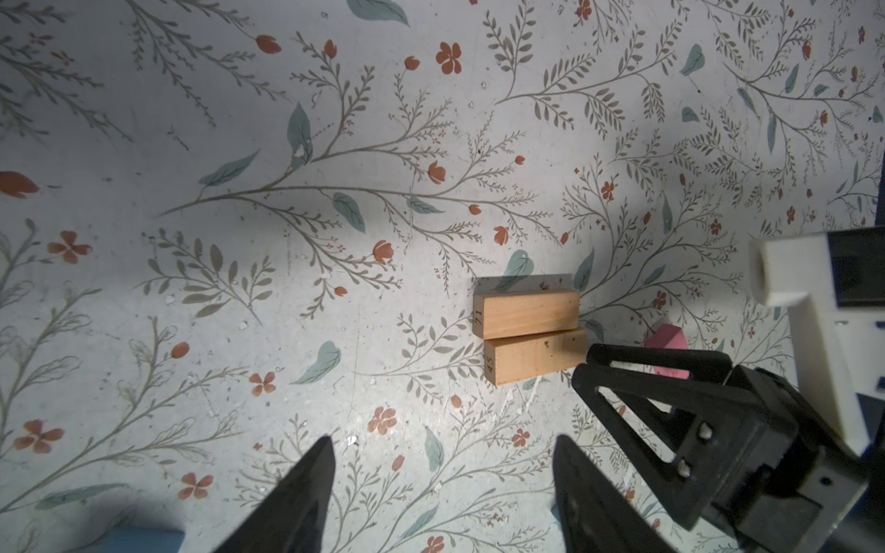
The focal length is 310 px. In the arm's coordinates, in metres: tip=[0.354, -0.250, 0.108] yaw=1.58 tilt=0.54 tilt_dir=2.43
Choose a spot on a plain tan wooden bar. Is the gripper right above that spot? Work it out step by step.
Plain tan wooden bar: pixel (511, 314)
Where the gripper would land: (380, 358)
Gap right in the image ≈ 0.079 m
Gap up in the image ≈ 0.021 m
Image right, in the arm's axes = (cos(yaw), sin(yaw)) = (cos(1.58), sin(1.58)) = (-0.009, 1.000)
Image up, in the arm's axes = (-sin(yaw), cos(yaw)) = (-1.000, -0.009)
Move = gap right × image right + gap up × image up = 0.079 × (-0.009, 1.000) + 0.021 × (-1.000, -0.009) = (-0.022, 0.079) m
Goal = tip + move = (0.354, -0.250) + (-0.022, 0.079) = (0.332, -0.171) m
Length of the move = √((-0.022)² + 0.079²) = 0.082 m
Lined up (within 0.02 m)? 0.082 ≥ 0.02, so no
